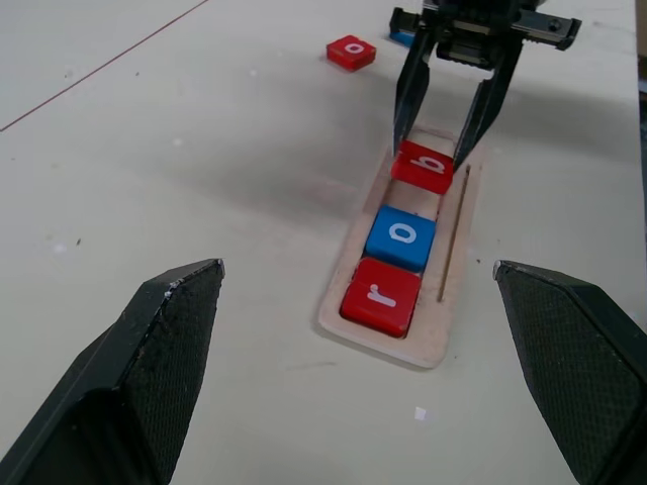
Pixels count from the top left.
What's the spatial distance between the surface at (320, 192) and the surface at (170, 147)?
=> 8.9 cm
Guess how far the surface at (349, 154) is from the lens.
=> 23.2 cm
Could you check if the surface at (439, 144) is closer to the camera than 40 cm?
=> yep
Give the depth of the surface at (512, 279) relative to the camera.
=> 9.1 cm
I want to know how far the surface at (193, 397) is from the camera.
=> 8.0 cm
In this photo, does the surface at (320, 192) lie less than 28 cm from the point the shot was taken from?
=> yep
